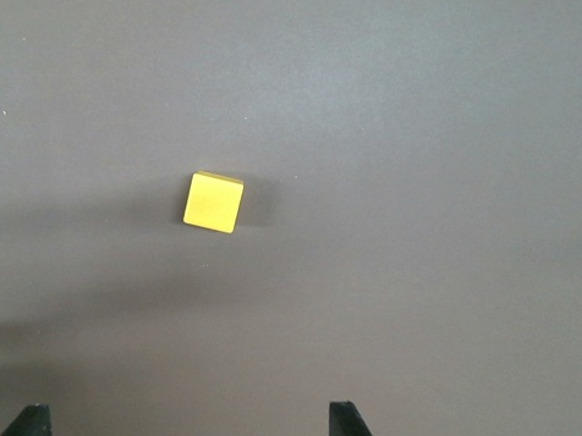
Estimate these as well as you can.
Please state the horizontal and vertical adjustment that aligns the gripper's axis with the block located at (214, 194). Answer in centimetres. right: 0.7 cm, up: 6.9 cm
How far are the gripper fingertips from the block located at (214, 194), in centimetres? 31.5 cm
